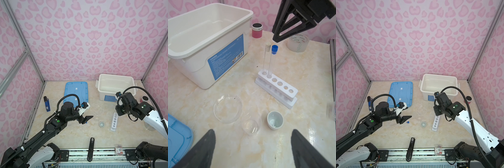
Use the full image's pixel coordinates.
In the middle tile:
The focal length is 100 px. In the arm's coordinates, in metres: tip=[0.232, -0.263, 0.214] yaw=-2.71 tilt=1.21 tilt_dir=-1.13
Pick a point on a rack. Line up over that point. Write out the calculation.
Rack: at (280, 90)
Spot straight below the gripper: (253, 160)
Error right in the picture ≈ 0.090 m
Error up in the picture ≈ 0.158 m
Picture right, in the arm's axes = (cos(yaw), sin(yaw)) = (cos(-2.71), sin(-2.71)) = (-0.908, -0.418)
Picture up, in the arm's axes = (-sin(yaw), cos(yaw)) = (0.418, -0.908)
Move = error right · picture right + error up · picture up = 0.090 · (-0.908, -0.418) + 0.158 · (0.418, -0.908) = (-0.016, -0.181) m
Goal = tip + move = (0.232, -0.263) + (-0.016, -0.181) = (0.216, -0.444) m
Distance to move = √((-0.016)² + (-0.181)²) = 0.182 m
Lined up before moving (within 0.02 m)? 0.182 ≥ 0.02, so no
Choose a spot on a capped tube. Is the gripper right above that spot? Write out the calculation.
Capped tube: at (274, 49)
Spot straight below the gripper: (253, 160)
Error right in the picture ≈ 0.060 m
Error up in the picture ≈ 0.196 m
Picture right, in the arm's axes = (cos(yaw), sin(yaw)) = (cos(-2.71), sin(-2.71)) = (-0.908, -0.418)
Picture up, in the arm's axes = (-sin(yaw), cos(yaw)) = (0.418, -0.908)
Move = error right · picture right + error up · picture up = 0.060 · (-0.908, -0.418) + 0.196 · (0.418, -0.908) = (0.027, -0.203) m
Goal = tip + move = (0.232, -0.263) + (0.027, -0.203) = (0.259, -0.466) m
Distance to move = √(0.027² + (-0.203)²) = 0.205 m
Lined up (within 0.02 m)? 0.205 ≥ 0.02, so no
